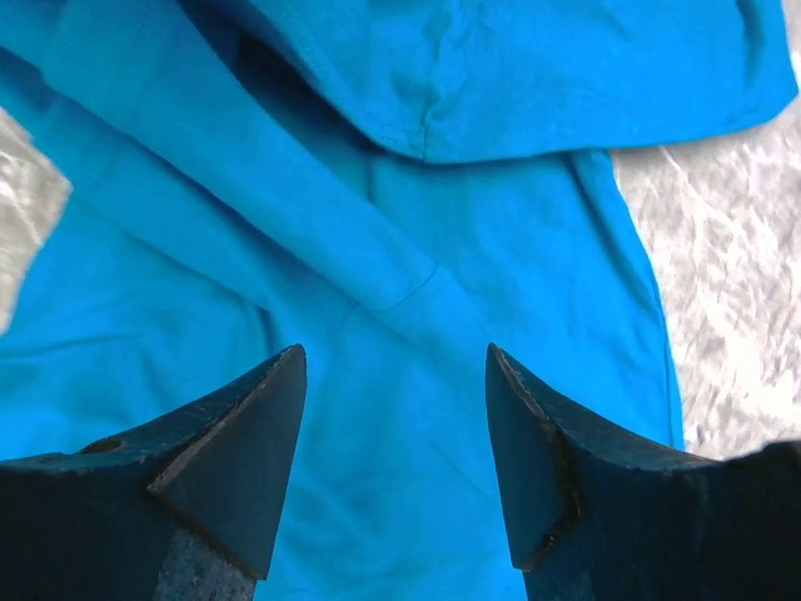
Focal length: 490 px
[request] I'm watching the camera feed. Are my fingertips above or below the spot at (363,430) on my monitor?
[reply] above
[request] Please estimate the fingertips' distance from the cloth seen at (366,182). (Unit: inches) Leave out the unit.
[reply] 4.0
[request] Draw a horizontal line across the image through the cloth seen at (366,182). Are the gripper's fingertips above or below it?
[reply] below
